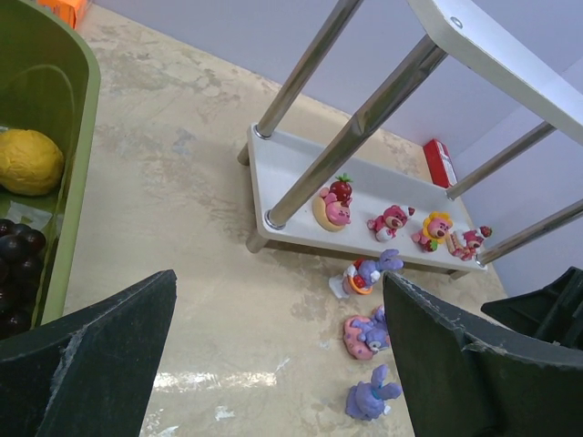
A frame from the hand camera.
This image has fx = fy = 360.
Vertical direction in the photo, the small purple long-eared plastic bunny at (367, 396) to the lemon: up.
direction to move the lemon to reach the small purple long-eared plastic bunny, left or right: right
